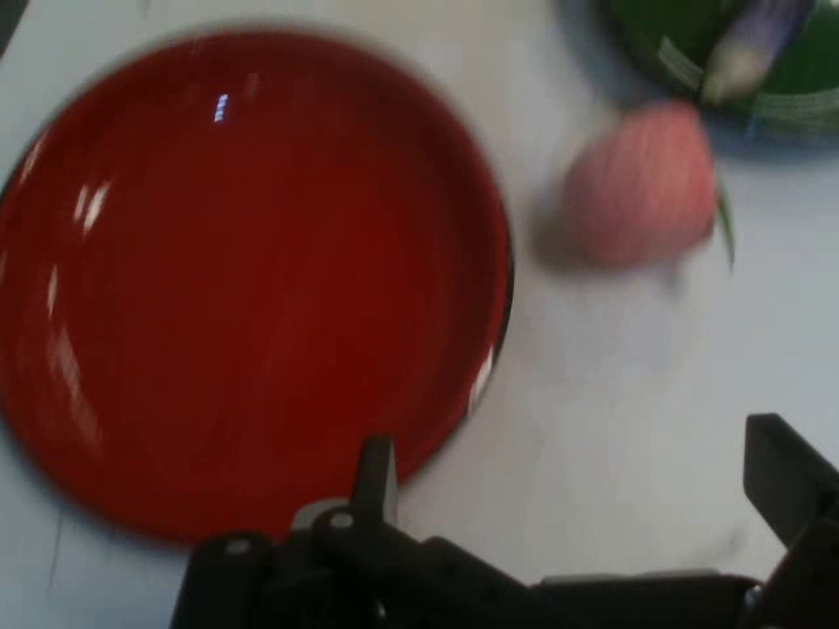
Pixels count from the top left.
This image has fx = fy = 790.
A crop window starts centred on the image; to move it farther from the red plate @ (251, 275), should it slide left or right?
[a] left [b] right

b

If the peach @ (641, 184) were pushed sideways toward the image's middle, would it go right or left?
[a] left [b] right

a

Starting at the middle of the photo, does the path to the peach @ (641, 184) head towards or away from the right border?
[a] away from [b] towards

b

